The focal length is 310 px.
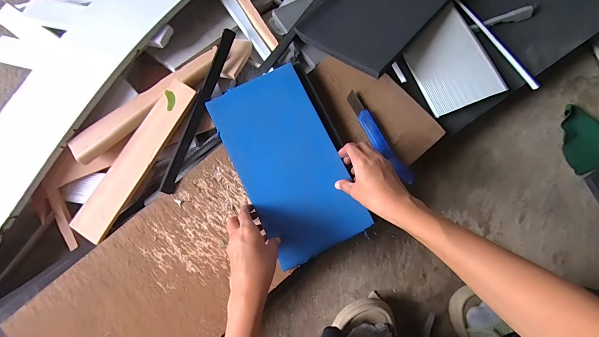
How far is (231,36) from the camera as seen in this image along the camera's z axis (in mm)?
522

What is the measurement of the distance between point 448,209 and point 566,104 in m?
0.30

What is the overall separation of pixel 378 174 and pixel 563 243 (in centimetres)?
40.6

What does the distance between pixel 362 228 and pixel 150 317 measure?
340mm

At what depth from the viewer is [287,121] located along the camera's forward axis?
478 millimetres

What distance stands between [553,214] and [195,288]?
0.62m

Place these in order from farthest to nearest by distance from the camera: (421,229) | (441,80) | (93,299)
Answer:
(441,80) > (93,299) > (421,229)

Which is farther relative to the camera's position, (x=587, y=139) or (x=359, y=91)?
(x=587, y=139)

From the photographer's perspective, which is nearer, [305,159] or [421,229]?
[421,229]

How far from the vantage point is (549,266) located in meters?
0.53

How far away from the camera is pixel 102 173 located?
19.41 inches

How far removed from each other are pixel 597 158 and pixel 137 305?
812 millimetres

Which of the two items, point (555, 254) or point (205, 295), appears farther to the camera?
point (555, 254)

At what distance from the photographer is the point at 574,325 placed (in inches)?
9.79

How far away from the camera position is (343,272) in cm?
53.2

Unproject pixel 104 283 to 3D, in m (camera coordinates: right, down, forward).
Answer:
(-0.293, 0.173, 0.456)

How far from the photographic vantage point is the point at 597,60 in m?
0.60

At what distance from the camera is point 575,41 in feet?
1.87

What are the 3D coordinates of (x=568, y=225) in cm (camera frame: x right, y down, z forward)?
(47.2, 10.0, 55.2)

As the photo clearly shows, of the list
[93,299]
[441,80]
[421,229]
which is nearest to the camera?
[421,229]

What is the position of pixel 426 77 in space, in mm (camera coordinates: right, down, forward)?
(213, -153, 520)

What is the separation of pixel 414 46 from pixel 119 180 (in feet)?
1.76

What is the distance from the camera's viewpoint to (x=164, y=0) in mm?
567
